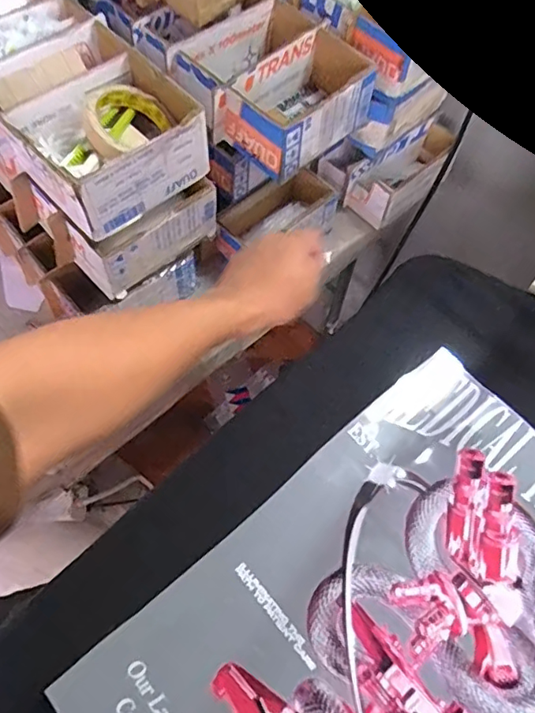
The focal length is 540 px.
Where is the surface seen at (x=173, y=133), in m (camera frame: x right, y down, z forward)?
(-0.089, -0.212, 0.517)

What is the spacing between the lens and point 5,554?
2.087 ft

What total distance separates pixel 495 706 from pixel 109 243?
52.4 cm

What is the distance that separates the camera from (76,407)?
0.335 m

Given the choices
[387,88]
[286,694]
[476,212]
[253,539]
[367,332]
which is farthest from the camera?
[476,212]

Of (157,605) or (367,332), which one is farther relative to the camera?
(367,332)

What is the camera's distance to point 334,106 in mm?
582

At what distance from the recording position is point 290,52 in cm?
61.4

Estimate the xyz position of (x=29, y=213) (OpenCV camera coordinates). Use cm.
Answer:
(-27.5, -16.5, 62.7)

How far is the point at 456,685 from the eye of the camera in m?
0.408

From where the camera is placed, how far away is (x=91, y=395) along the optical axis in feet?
1.122

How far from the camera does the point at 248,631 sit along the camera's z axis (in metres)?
0.419

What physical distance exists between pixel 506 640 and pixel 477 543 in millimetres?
73

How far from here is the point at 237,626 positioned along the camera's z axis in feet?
1.380

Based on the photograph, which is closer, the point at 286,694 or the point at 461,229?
the point at 286,694

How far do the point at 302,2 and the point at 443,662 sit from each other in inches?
28.06

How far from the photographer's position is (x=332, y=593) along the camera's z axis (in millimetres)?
435

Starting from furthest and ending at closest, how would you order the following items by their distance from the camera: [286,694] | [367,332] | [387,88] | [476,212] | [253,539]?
[476,212]
[387,88]
[367,332]
[253,539]
[286,694]

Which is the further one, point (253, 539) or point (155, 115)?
point (155, 115)

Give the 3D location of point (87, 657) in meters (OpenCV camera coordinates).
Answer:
(-0.134, 0.225, 0.405)

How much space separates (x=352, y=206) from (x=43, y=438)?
58.0 centimetres

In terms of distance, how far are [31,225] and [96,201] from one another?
0.177 metres

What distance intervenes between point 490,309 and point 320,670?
14.56 inches
